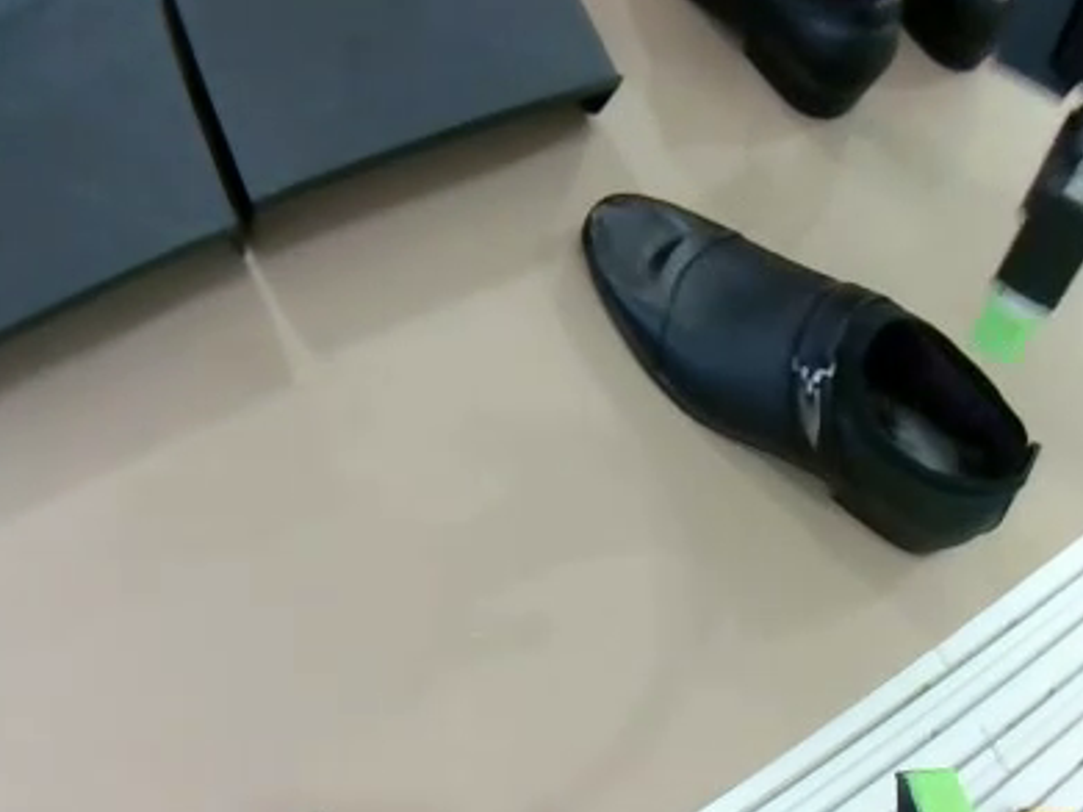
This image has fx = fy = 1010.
* **the shoe @ [799, 364] actual length:** 26.9 cm
* **the shoe @ [799, 364] aperture needed:** 9.8 cm
* **the shoe @ [799, 364] depth (from camera):** 48.5 cm
